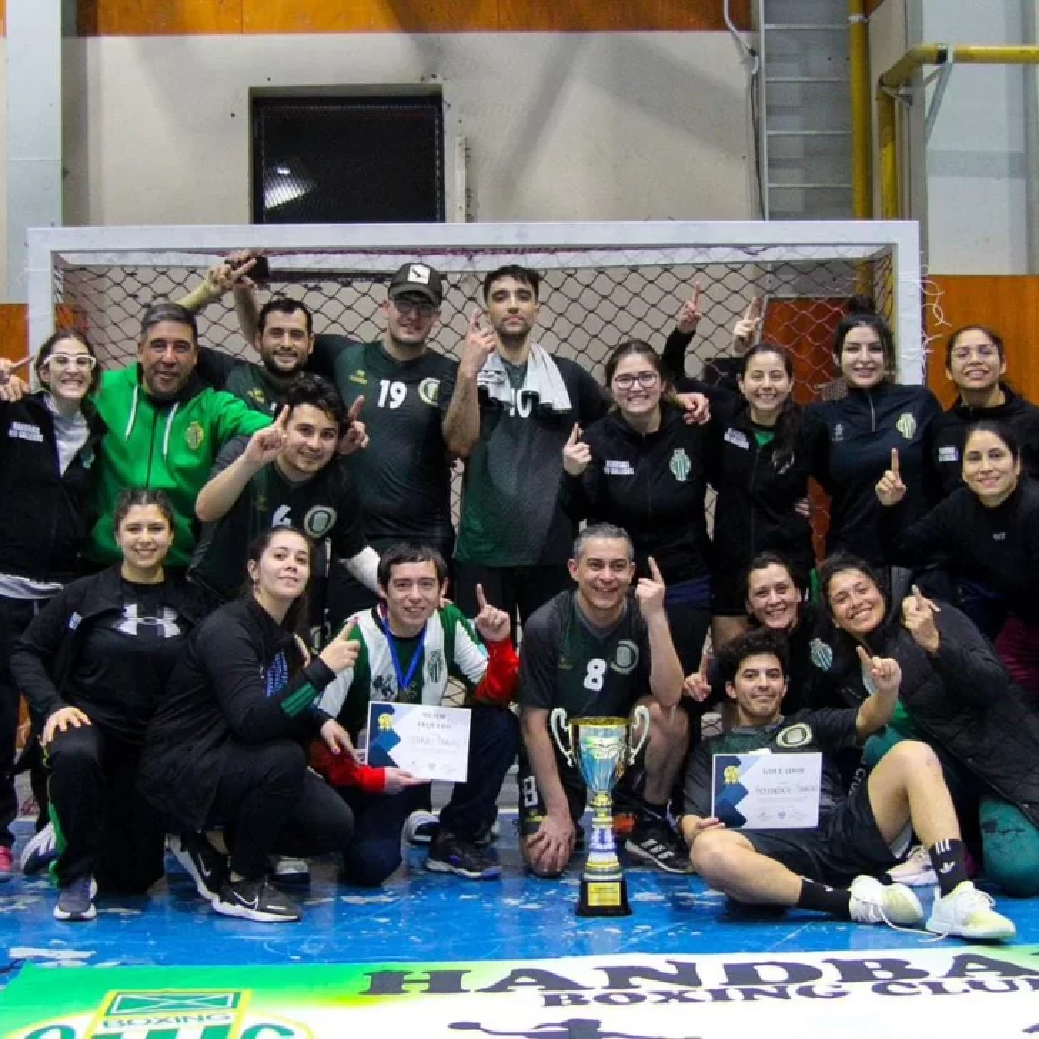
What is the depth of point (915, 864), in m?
3.83
